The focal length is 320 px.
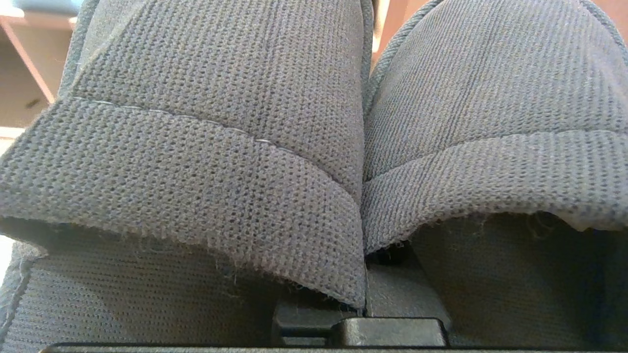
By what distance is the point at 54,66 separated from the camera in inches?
28.90
